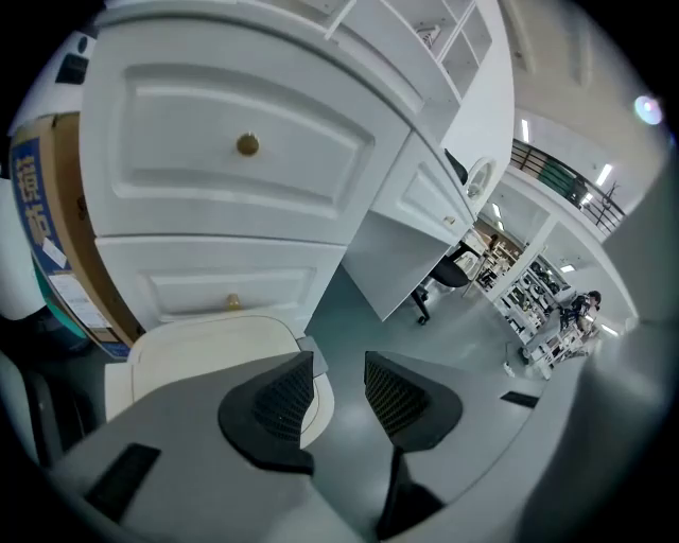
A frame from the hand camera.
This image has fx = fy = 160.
Ranking the white drawer cabinet at (x=232, y=191) and the surface at (x=346, y=214) by depth, the farther comes out as the surface at (x=346, y=214).
Measured in 3D, the distance from the surface at (x=465, y=258) to the white drawer cabinet at (x=232, y=191) is 2459 millimeters.
From the lens, the surface at (x=343, y=280) is about 1149 millimeters away.
The 3D distance between the surface at (x=226, y=282) and the surface at (x=280, y=233) comes to 118 millimeters.
In the comparison between the surface at (x=280, y=233) and the surface at (x=465, y=258), the closer to the camera is the surface at (x=280, y=233).
With the surface at (x=307, y=137) set to zero depth, the surface at (x=226, y=282) sits at 77 millimeters.
